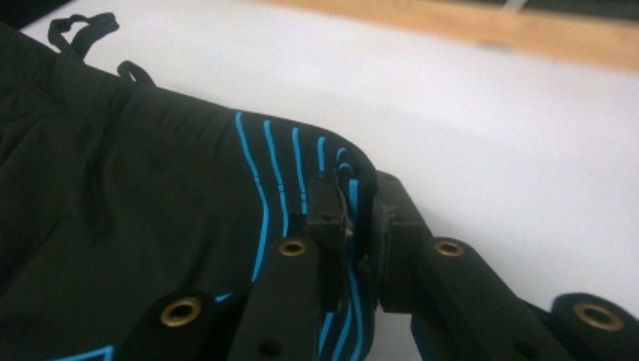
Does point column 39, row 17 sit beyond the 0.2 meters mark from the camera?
yes
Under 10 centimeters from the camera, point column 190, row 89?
no
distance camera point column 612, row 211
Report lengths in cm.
around 16.1 centimeters
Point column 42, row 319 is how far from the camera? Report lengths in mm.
around 173 millimeters
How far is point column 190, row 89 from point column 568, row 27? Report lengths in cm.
around 33.7 centimeters
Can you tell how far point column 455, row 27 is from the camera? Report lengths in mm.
around 313 millimeters
